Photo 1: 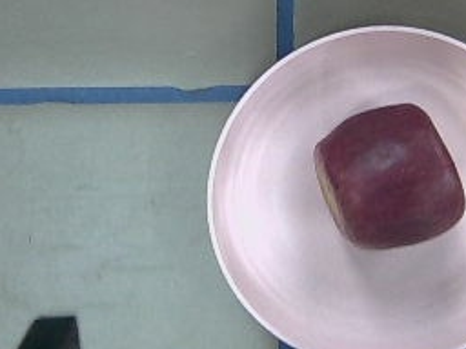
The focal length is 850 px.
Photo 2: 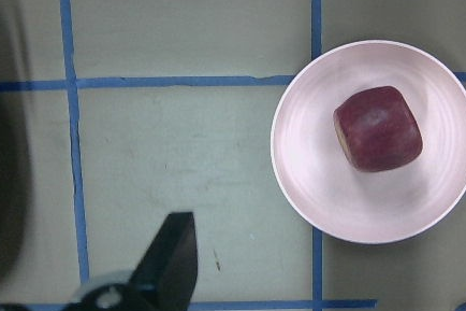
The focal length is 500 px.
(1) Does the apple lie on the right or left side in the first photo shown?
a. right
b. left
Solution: a
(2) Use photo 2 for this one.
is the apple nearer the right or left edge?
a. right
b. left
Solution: a
